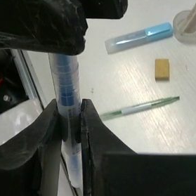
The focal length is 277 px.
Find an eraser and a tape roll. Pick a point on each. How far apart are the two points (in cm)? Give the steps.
Eraser: pixel (161, 68), depth ≈ 44.6 cm
Tape roll: pixel (189, 25), depth ≈ 44.5 cm
Difference across the image ≈ 8.2 cm
Depth difference = 44.6 - 44.5 = 0.1 cm
Total distance = sqrt(difference across the image^2 + depth difference^2) = sqrt(8.2^2 + 0.1^2) = 8.2 cm
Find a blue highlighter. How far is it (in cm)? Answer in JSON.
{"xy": [140, 36], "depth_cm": 47.9}
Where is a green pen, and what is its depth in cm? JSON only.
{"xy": [140, 107], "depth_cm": 44.2}
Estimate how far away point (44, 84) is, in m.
0.51
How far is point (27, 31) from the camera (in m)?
0.08
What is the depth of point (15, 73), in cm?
52.8
